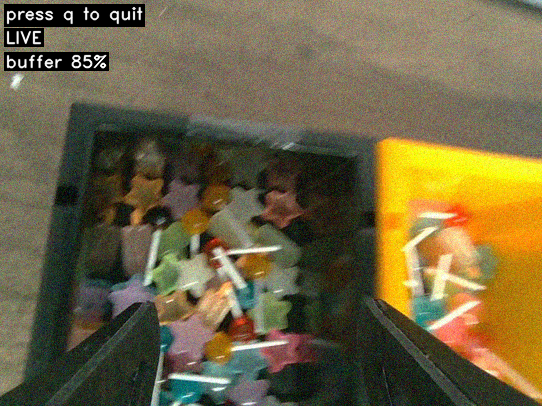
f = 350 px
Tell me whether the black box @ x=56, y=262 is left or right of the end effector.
left
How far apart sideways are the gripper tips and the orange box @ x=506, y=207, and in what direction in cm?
right: 13.8 cm
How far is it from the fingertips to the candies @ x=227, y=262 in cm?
about 10.2 cm
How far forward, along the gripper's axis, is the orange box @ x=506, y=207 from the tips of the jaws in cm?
about 10.2 cm
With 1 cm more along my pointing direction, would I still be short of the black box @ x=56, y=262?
yes
